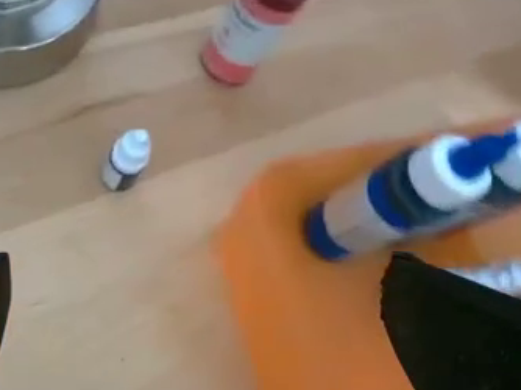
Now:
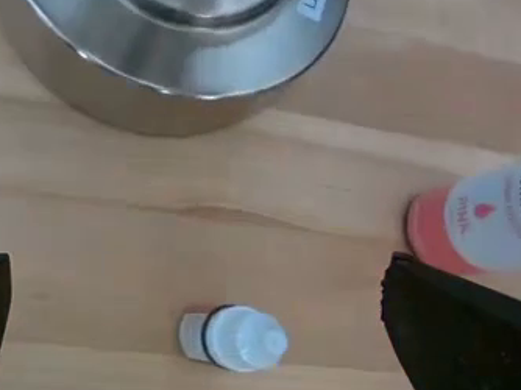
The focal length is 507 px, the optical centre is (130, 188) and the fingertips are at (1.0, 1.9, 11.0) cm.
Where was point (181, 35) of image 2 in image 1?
[15, 13]
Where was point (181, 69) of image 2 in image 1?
[25, 32]
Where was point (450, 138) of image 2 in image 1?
[208, 5]
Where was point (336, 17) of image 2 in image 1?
out of view
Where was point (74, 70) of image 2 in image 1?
out of view
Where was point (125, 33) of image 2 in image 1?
out of view
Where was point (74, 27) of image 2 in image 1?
out of view
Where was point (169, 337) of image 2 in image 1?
[96, 183]
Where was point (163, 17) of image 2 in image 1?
[0, 8]
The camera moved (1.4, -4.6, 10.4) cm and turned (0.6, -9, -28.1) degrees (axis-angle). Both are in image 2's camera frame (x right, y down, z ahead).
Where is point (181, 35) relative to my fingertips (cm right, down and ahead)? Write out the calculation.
Same point in image 1: (15, 13)
Lens distortion: small
With the camera's turn undone = (15, 13) rotated by (-0.6, 9, 28.1) degrees = (186, 6)
Shift in y = 6 - 35 = -29 px
Pixels from centre = 6 - 188 = -182 px
Depth = (focal length * move down - pixels from centre * move ahead) / shift = (507 * (-4.6) - (-182) * 10.4) / (-29) = (-2332.2 - (-1892.8)) / (-29) = -439.4 / (-29) = 15.2 cm
Right of the camera = (x - centre x) * depth / focal length = (181 - 130) * 15.2 / 507 = 1.5 cm
Down from the camera = (y - centre y) * depth / focal length = (35 - 188) * 15.2 / 507 = -4.6 cm
From the fingertips = (right, down, depth) - fingertips = (1.5, -4.6, 15.2) - (1.0, 1.9, 11.0) = (0.5, -6.5, 4.2) cm
Between the fingers? no
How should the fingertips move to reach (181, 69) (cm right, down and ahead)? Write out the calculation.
Same point in image 1: (25, 32)
Lens distortion: small
With the camera's turn undone = (25, 32) rotated by (-0.6, 9, 28.1) degrees = (186, 27)
Shift in y = 27 - 69 = -42 px
Pixels from centre = 27 - 188 = -161 px
Depth = (focal length * move down - pixels from centre * move ahead) / shift = (507 * (-4.6) - (-161) * 10.4) / (-42) = (-2332.2 - (-1674.4)) / (-42) = -657.8 / (-42) = 15.7 cm
Right of the camera = (x - centre x) * depth / focal length = (181 - 130) * 15.7 / 507 = 1.6 cm
Down from the camera = (y - centre y) * depth / focal length = (69 - 188) * 15.7 / 507 = -3.7 cm
From the fingertips = (right, down, depth) - fingertips = (1.6, -3.7, 15.7) - (1.0, 1.9, 11.0) = (0.6, -5.6, 4.7) cm
Between the fingers? no
